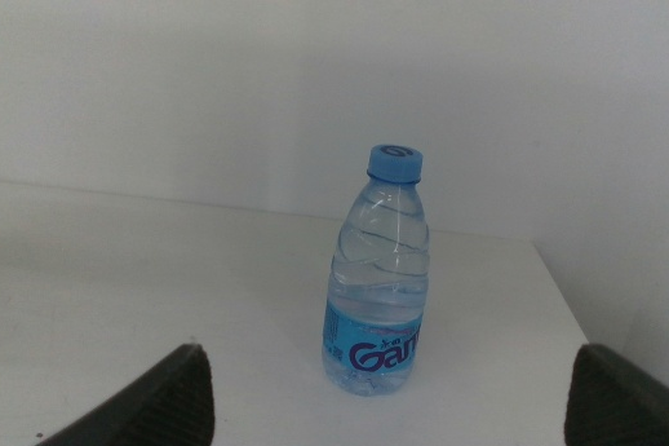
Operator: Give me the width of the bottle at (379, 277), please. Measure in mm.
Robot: It's about 61 mm across.
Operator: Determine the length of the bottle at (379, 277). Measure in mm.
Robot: Around 164 mm, longest side.
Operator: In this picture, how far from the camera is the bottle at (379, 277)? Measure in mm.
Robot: Around 354 mm.
